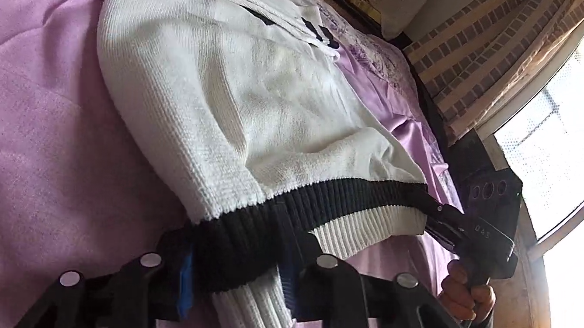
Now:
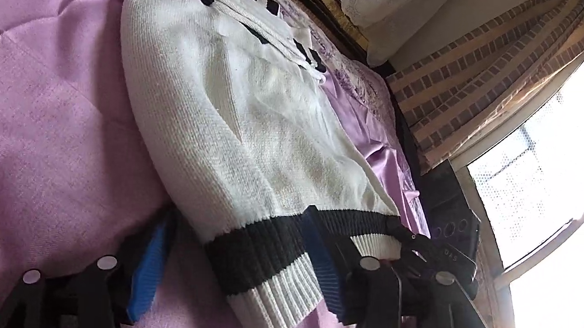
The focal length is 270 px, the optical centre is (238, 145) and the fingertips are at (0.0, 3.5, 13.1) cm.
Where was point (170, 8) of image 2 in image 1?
[158, 0]
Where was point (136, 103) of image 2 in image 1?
[124, 101]
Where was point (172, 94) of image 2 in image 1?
[159, 87]
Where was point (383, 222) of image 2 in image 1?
[402, 192]
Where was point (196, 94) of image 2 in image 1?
[187, 83]
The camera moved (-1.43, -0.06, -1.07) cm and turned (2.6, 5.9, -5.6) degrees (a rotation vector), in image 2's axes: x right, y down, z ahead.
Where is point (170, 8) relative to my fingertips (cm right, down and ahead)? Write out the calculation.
Match in image 1: (158, 0)
Lens distortion: large, but it mostly cancels out here
Corrected for the turn = (158, 0) rotated by (-2.6, -5.9, 5.6) degrees = (143, 2)
Shift in x = 143 - 170 = -27 px
Pixels from centre = 143 - 238 = -95 px
Depth = (focal length * move right - pixels from centre * move ahead) / shift = (270 * (-1.43) - (-95) * (-1.07)) / (-27) = (-386.1 - 101.65) / (-27) = -487.75 / (-27) = 18.1 cm
Right of the camera: about -5.2 cm
Down from the camera: about -10.3 cm
From the fingertips = (right, down, depth) - fingertips = (-5.2, -10.3, 18.1) - (0.0, 3.5, 13.1) = (-5.2, -13.8, 5.0) cm
Would the fingertips close on that exact spot? no
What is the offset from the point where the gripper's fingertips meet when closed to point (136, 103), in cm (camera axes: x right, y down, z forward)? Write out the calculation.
Match in image 1: (124, 101)
Lens distortion: small
Corrected for the turn = (124, 101) rotated by (-2.6, -5.9, 5.6) degrees = (95, 99)
Shift in x = 95 - 136 = -41 px
Pixels from centre = 95 - 238 = -143 px
Depth = (focal length * move right - pixels from centre * move ahead) / shift = (270 * (-1.43) - (-143) * (-1.07)) / (-41) = (-386.1 - 153.01) / (-41) = -539.11 / (-41) = 13.1 cm
Right of the camera: about -5.3 cm
Down from the camera: about -2.2 cm
From the fingertips = (right, down, depth) - fingertips = (-5.3, -2.2, 13.1) - (0.0, 3.5, 13.1) = (-5.3, -5.7, 0.0) cm
Would the fingertips close on that exact spot? no
